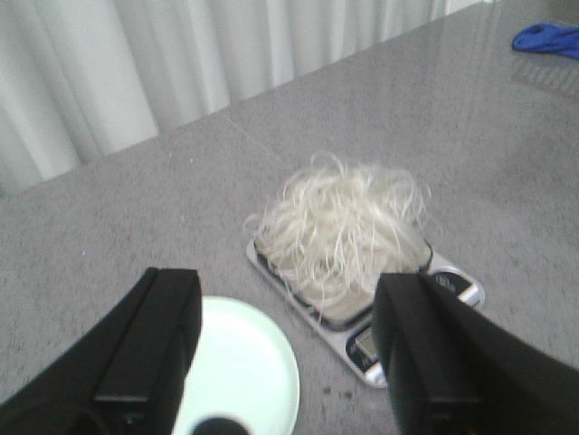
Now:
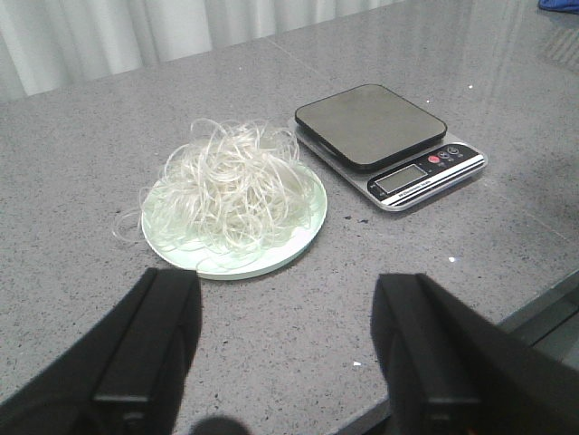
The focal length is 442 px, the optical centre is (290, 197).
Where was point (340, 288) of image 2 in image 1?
out of view
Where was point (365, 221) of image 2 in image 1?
[349, 396]
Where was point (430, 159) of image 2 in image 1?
hidden
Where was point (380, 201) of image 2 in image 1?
[363, 372]
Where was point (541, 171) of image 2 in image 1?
[545, 295]
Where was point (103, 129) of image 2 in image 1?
[31, 267]
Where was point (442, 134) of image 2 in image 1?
[428, 263]
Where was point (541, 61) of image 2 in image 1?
[523, 125]
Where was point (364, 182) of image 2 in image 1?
[342, 342]
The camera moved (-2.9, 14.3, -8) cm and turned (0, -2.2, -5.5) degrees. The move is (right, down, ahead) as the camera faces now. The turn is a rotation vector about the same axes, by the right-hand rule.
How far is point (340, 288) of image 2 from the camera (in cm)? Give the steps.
Match in image 1: out of view, so can't triangulate
Depth by eye ≈ 38.5 cm
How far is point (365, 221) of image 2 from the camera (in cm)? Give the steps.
Match in image 1: (349, 396)
Lens distortion: small
With the camera's turn undone = (349, 396) rotated by (0, 2.2, 5.5) degrees = (347, 403)
Disparity in y = 403 − 221 = 182 px
Pixels from centre = 403 − 197 = 206 px
Depth = (focal length × move down − pixels from centre × move ahead) ÷ disparity = (442 × 14.3 − 206 × (-8)) ÷ 182 = (6320.6 − (-1648)) ÷ 182 = 7968.6 ÷ 182 = 43.8 cm
